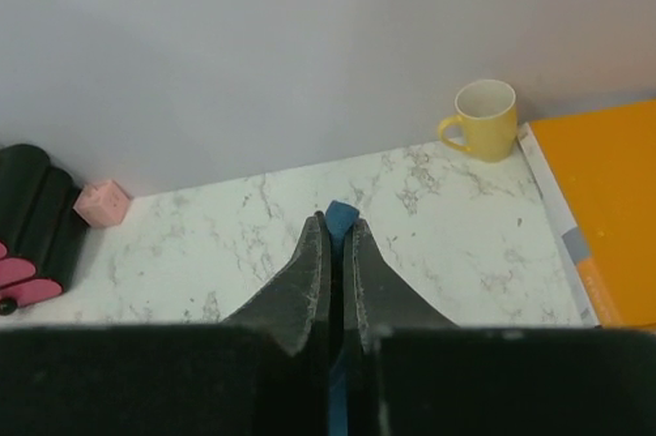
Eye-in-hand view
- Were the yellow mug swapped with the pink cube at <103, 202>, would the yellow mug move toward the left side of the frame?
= yes
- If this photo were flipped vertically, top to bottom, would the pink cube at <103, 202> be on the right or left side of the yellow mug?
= left
